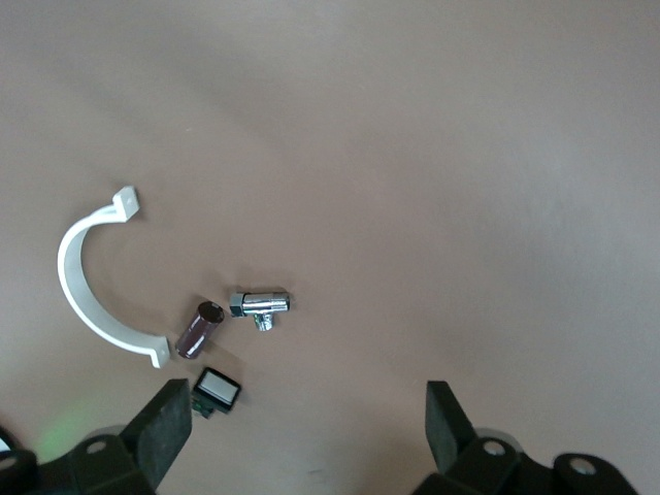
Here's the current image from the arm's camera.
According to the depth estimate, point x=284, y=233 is 14.9 inches from the camera.
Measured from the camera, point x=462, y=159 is 13.1 inches away.
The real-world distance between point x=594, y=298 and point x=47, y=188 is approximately 21.1 inches.
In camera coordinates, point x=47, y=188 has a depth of 15.2 inches.
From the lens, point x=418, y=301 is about 15.5 inches away.
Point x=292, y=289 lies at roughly 15.9 inches from the camera.
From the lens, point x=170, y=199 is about 14.9 inches away.
